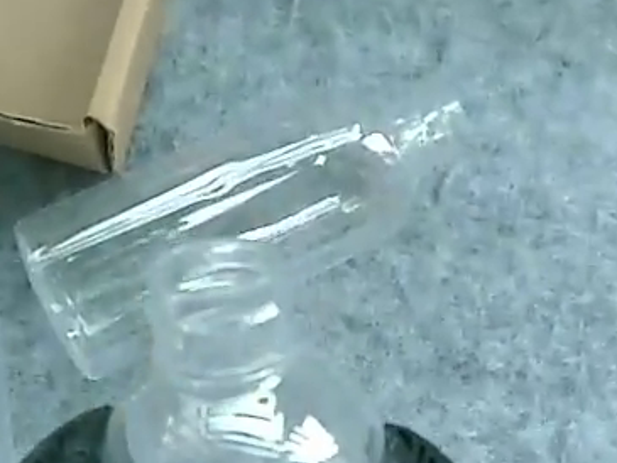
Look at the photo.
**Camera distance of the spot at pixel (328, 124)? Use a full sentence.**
The estimated depth of the spot at pixel (328, 124) from the camera is 213 millimetres.

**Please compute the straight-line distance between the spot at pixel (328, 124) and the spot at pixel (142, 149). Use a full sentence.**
Measured in 3D, the distance from the spot at pixel (328, 124) to the spot at pixel (142, 149) is 51 millimetres.

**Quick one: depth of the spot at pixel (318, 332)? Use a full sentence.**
The camera is separated from the spot at pixel (318, 332) by 201 millimetres.

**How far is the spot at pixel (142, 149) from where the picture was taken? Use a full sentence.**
The range from the camera to the spot at pixel (142, 149) is 204 millimetres.

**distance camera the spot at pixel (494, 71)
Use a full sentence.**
From where the picture was taken, the spot at pixel (494, 71) is about 223 millimetres away.

